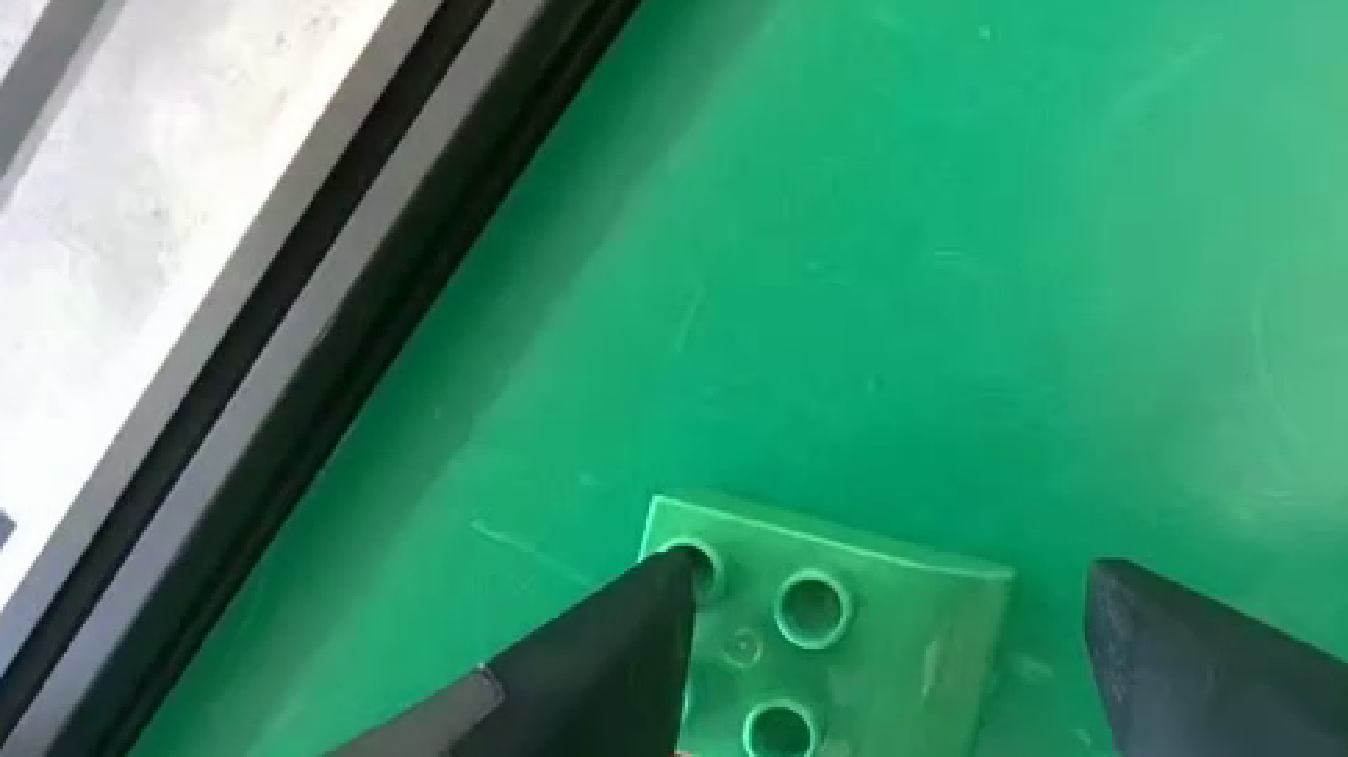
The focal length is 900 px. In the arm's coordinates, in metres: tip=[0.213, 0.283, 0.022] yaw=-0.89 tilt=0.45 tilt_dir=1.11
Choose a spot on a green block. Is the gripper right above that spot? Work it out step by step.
Green block: pixel (816, 658)
Going straight down, the gripper lands at: (892, 596)
Gap right in the image ≈ -0.008 m
Gap up in the image ≈ -0.007 m
Image right, in the arm's axes = (cos(yaw), sin(yaw)) = (cos(-0.89), sin(-0.89)) = (0.629, -0.777)
Image up, in the arm's axes = (-sin(yaw), cos(yaw)) = (0.777, 0.629)
Move = gap right × image right + gap up × image up = -0.008 × (0.629, -0.777) + (-0.007) × (0.777, 0.629) = (-0.010, 0.002) m
Target = tip + move = (0.213, 0.283) + (-0.010, 0.002) = (0.203, 0.285) m
Length of the move = √((-0.010)² + 0.002²) = 0.010 m
Lined up (within 0.02 m)? 0.010 < 0.02, so yes
